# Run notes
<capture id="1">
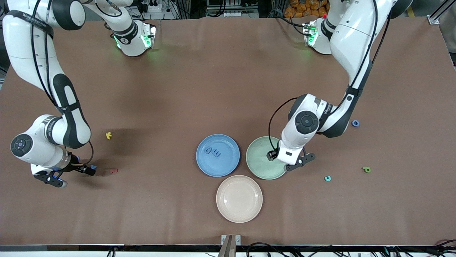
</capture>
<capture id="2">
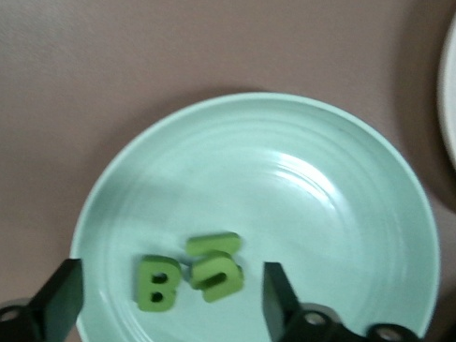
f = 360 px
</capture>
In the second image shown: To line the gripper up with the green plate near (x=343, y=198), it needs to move 9 cm right.
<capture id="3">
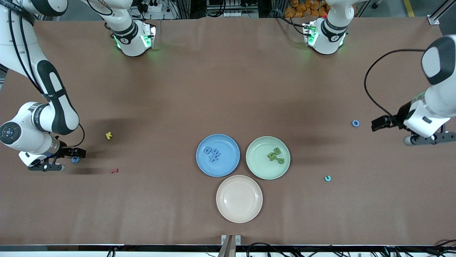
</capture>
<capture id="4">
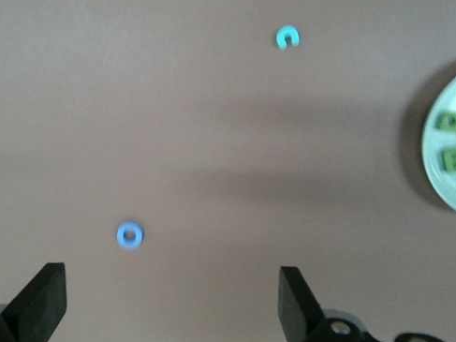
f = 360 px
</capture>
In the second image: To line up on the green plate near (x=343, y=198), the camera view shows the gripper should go up.
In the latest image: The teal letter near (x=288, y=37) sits 34 cm from the gripper's fingertips.
